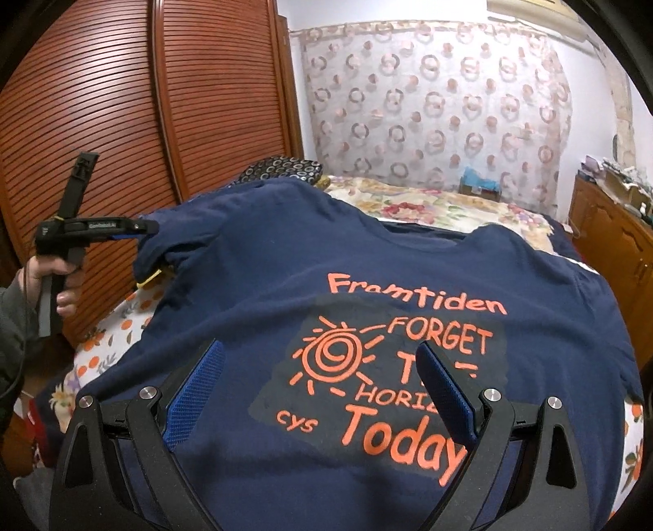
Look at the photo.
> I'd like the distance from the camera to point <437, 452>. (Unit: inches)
I'd say 4.7 in.
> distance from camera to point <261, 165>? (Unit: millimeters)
About 450 mm from the camera.
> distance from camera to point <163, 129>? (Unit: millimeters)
Roughly 652 mm.
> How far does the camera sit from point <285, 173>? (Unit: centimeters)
Close to 39.2 cm.
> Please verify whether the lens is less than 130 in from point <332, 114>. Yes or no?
Yes.
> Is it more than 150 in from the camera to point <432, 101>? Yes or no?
No.
